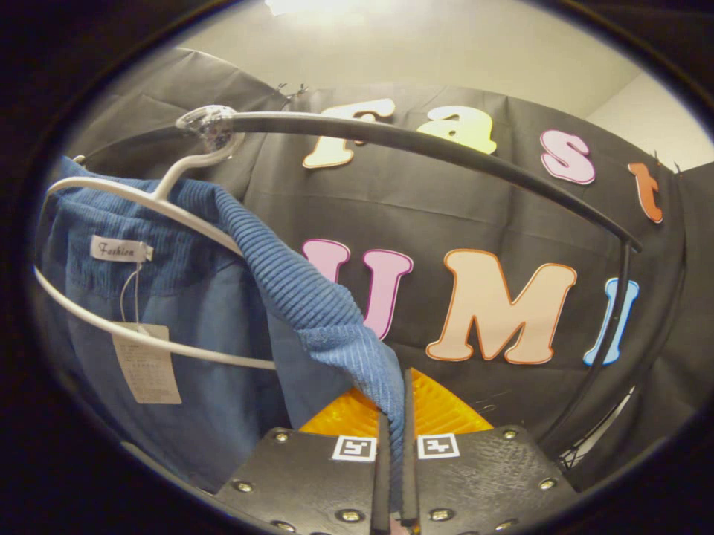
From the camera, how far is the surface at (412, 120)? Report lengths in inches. About 24.0 inches from the camera.
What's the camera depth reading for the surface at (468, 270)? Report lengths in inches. The depth is 19.3 inches.
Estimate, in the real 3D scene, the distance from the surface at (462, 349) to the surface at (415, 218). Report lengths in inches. About 15.2 inches.
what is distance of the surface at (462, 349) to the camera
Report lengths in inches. Depth: 19.9 inches.
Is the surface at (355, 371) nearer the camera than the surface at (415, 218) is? Yep.
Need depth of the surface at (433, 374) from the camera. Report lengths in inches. The depth is 20.8 inches.
